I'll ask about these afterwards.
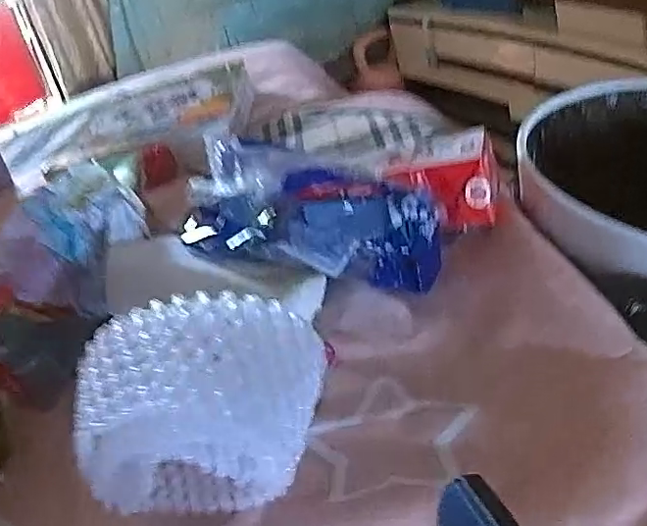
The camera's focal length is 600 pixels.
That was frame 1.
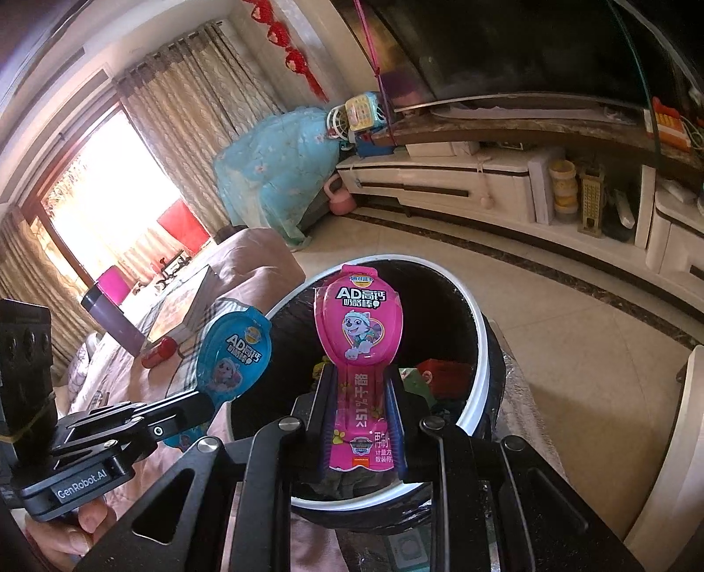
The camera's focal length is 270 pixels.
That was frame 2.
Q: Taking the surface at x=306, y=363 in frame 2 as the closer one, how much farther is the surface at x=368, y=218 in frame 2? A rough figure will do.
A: 106 centimeters
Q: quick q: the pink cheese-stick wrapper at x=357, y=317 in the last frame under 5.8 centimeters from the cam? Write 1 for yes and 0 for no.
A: 0
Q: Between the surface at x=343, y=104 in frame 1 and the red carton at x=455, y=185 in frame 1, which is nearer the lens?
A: the red carton at x=455, y=185 in frame 1
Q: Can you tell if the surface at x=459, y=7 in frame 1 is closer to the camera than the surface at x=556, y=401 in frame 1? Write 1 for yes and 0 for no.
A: 0
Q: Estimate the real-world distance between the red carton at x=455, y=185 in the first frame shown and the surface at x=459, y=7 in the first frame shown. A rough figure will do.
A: 129 centimeters
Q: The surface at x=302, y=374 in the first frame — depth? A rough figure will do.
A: 17 centimeters
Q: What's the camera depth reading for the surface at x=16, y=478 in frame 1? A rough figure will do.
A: 20 centimeters
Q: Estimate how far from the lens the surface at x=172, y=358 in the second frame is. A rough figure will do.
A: 33 centimeters
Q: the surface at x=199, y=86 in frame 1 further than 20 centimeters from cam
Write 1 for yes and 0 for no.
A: 1
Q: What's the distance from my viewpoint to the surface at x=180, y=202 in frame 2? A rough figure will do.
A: 246 centimeters
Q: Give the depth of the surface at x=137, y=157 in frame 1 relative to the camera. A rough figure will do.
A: 39 centimeters
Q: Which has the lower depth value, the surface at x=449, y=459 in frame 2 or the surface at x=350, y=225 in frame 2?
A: the surface at x=449, y=459 in frame 2
